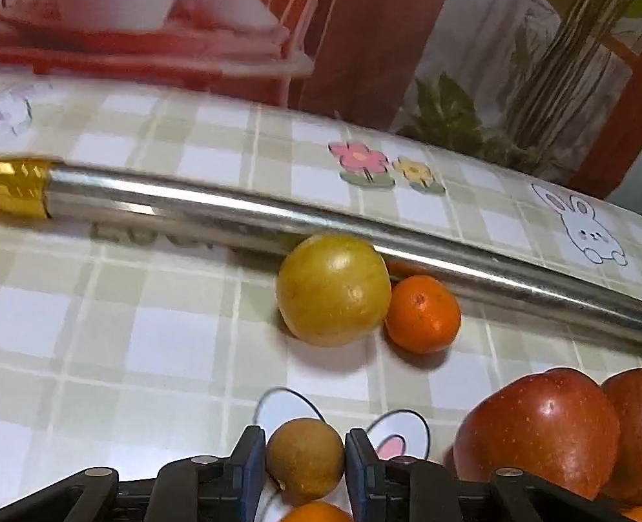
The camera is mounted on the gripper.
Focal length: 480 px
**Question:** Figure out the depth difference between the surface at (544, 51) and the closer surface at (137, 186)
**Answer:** The surface at (544, 51) sits 11.3 inches further back.

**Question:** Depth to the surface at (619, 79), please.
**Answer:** That's 20.3 inches.

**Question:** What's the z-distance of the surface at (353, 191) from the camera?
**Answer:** I'd estimate 11.6 inches.

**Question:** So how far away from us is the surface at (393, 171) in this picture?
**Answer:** Approximately 12.8 inches.

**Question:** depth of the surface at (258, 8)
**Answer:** The camera is 17.7 inches from the surface at (258, 8).

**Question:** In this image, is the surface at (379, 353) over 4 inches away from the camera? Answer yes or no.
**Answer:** yes

